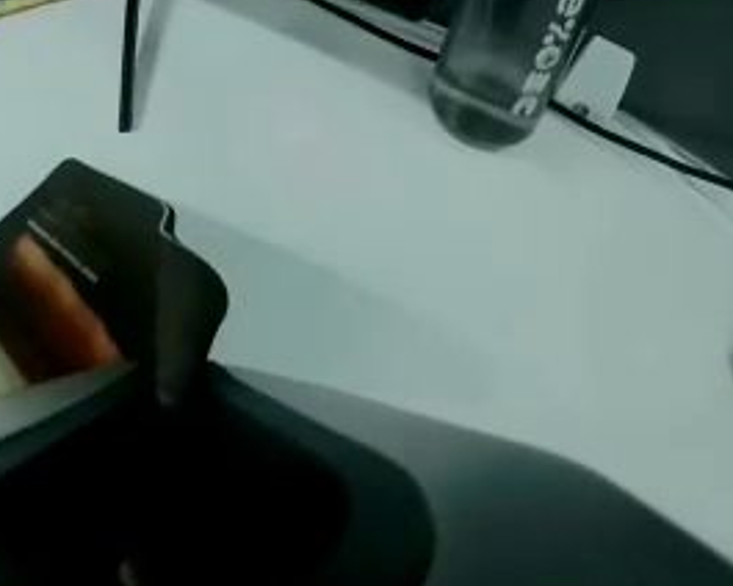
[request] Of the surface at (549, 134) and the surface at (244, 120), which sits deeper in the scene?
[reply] The surface at (549, 134) sits farther back.
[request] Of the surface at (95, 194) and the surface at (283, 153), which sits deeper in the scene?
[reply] The surface at (283, 153) sits farther back.
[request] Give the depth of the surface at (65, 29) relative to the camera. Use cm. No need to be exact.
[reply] Approximately 24 centimeters.
